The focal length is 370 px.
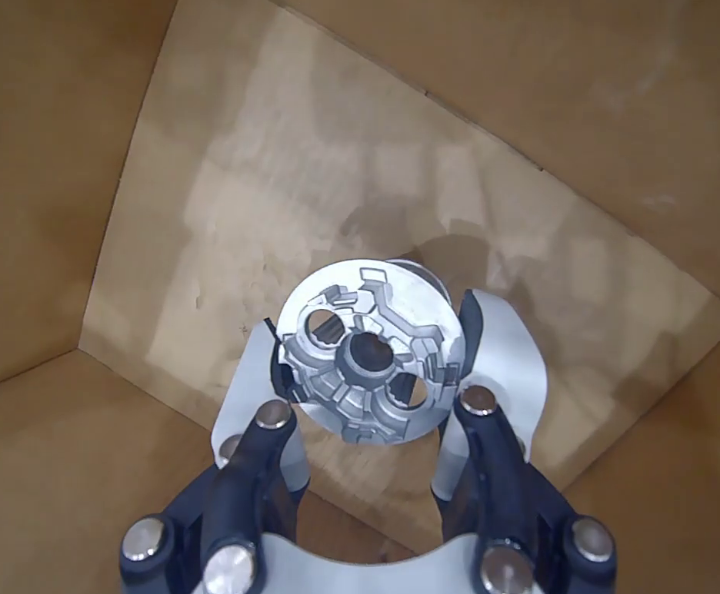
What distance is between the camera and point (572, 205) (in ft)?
0.510

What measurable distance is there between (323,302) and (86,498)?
15.7 centimetres

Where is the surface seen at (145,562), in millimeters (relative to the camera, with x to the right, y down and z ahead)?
(-39, 48, 67)

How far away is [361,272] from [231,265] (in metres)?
0.117

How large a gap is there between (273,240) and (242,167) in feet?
0.126

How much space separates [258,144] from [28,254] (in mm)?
113

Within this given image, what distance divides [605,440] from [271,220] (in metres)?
0.208

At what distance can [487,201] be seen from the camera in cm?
16.5

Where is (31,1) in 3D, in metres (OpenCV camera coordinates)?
(-0.105, -0.094, 0.114)

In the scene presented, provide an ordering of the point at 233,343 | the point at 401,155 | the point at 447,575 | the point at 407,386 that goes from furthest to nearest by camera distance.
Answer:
1. the point at 233,343
2. the point at 401,155
3. the point at 407,386
4. the point at 447,575

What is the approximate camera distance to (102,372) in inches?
9.16

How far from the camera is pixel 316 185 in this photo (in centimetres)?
18.1

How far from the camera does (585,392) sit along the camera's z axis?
17.9 centimetres

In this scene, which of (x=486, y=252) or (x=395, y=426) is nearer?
(x=395, y=426)

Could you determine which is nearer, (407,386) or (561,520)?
(561,520)

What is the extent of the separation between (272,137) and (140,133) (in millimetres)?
69

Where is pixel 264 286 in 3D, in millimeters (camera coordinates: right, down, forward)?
(-52, -4, 202)

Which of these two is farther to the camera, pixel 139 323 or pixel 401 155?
pixel 139 323

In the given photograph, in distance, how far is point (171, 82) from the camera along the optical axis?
17.9 centimetres

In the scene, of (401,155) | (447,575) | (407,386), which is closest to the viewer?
(447,575)

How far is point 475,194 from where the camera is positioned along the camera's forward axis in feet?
0.543

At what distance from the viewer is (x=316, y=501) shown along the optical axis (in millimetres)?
230

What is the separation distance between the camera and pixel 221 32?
0.168 meters
